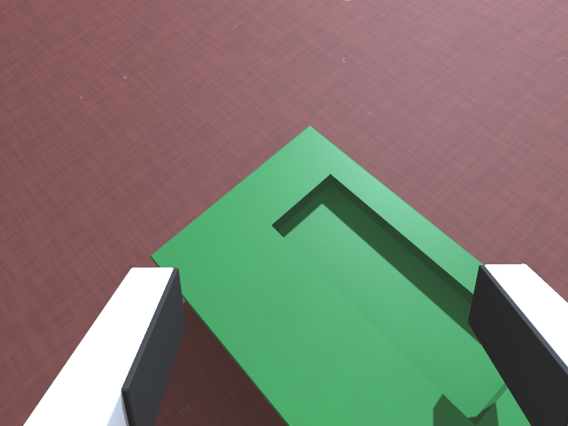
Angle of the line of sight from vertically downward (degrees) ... 27
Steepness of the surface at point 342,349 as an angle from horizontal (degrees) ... 0
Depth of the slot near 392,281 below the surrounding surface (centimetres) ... 0.7
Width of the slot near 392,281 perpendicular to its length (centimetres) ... 2.6
